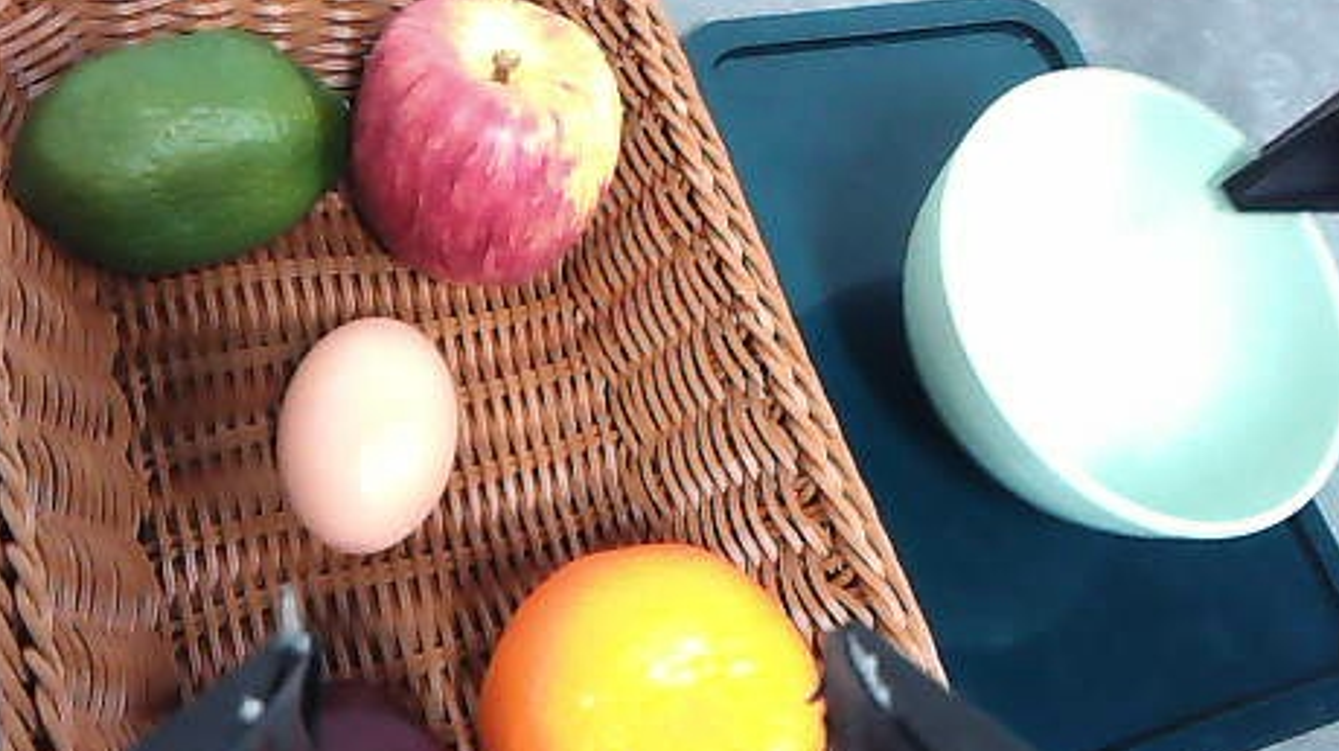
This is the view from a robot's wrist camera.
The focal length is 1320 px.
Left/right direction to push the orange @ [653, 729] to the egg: left.
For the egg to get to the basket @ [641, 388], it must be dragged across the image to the right.
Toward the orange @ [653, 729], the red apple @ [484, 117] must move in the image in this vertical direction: down.
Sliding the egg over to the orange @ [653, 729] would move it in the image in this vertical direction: down.
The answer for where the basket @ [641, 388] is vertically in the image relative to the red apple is down.
